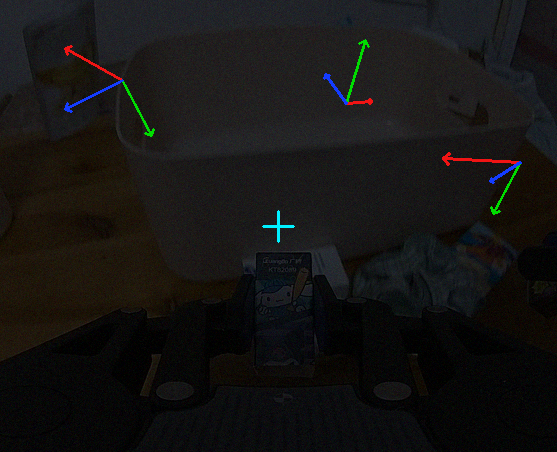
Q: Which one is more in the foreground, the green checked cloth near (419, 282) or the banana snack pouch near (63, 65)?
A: green checked cloth
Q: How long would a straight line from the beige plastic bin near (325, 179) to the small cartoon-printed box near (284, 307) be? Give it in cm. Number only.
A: 8
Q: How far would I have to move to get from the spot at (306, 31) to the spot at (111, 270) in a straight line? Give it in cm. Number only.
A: 28
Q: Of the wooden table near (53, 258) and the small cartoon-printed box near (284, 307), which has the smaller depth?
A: small cartoon-printed box
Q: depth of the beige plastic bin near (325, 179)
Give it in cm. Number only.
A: 19
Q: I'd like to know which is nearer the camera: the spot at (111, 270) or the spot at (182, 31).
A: spot at (111, 270)
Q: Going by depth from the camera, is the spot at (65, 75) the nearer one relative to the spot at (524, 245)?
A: no
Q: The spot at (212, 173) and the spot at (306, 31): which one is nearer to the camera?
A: spot at (212, 173)
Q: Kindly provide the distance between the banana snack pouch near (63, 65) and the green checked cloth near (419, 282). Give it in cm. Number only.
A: 41
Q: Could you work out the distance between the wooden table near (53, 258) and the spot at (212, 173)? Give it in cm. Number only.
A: 18
